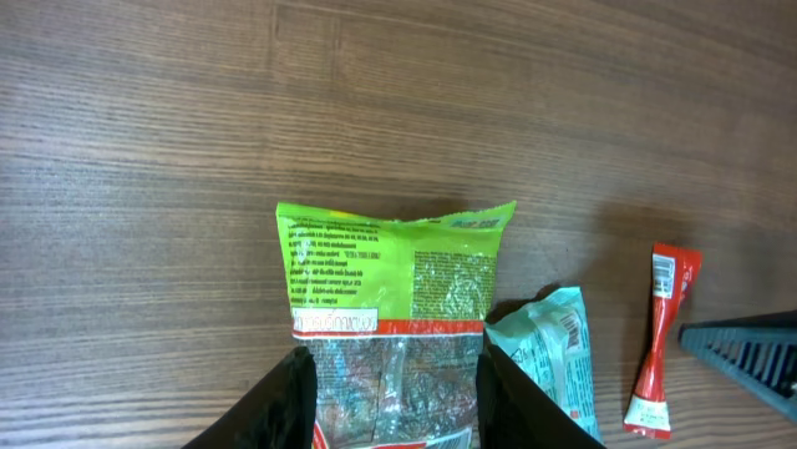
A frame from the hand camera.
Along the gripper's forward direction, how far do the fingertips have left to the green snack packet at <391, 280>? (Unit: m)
0.118 metres more.

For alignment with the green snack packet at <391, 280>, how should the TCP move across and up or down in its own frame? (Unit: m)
It's 0.004 metres to the left and 0.054 metres down.

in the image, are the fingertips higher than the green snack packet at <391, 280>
No.

